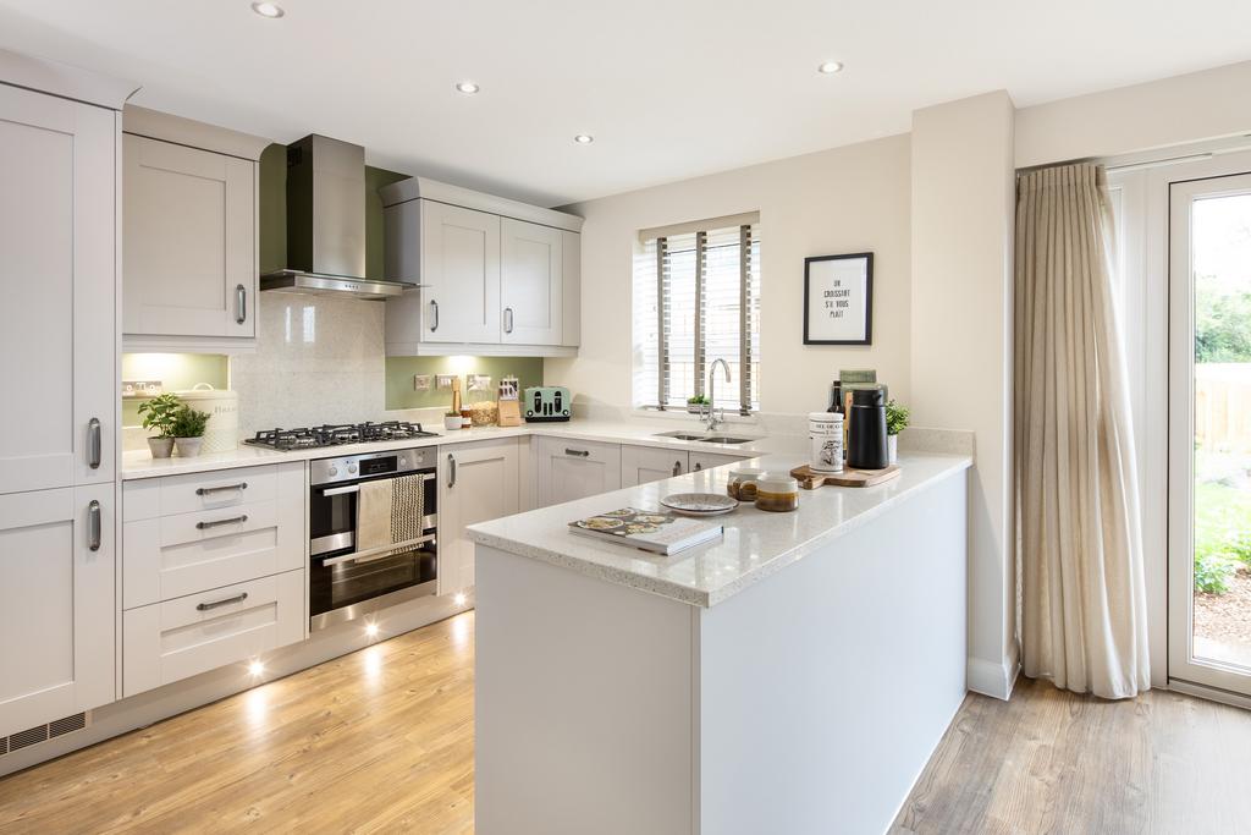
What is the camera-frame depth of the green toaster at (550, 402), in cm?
437.9
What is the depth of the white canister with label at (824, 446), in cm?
229.5
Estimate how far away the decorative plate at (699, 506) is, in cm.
179.5
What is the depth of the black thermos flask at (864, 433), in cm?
237.1
